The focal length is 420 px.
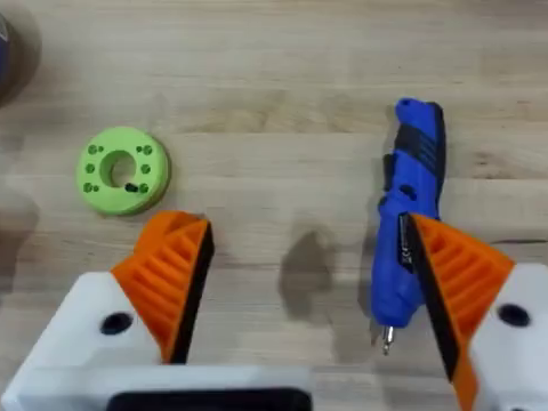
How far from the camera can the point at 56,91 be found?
1.530 feet

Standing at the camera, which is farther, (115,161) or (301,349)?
(115,161)

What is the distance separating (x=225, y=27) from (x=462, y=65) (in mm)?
248

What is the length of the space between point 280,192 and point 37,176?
10.17 inches

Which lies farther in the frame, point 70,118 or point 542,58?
point 70,118

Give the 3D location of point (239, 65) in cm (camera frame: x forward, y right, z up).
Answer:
(43.8, -3.6, 14.6)

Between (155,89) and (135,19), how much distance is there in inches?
3.39

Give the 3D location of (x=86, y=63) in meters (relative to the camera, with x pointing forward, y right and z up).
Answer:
(0.466, -0.203, 0.155)

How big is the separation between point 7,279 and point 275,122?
315 mm

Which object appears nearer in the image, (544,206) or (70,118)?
(544,206)

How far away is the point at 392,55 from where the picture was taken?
413mm

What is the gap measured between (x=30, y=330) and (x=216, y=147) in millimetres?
258

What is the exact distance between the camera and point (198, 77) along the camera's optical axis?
44.3 cm

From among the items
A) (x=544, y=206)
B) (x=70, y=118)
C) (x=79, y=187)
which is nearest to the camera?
(x=544, y=206)

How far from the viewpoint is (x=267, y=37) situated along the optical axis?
1.433 feet

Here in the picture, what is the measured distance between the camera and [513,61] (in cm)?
39.3

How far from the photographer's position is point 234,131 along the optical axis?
42.8 centimetres

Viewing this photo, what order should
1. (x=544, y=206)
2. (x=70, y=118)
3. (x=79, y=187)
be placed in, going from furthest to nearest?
(x=70, y=118) > (x=79, y=187) > (x=544, y=206)

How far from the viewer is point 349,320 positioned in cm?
38.4

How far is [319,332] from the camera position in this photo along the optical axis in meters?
0.387

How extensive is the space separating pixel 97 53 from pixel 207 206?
213mm

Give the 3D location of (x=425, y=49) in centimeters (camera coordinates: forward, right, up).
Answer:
(40.9, 15.2, 15.7)

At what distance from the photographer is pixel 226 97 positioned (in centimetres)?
43.5
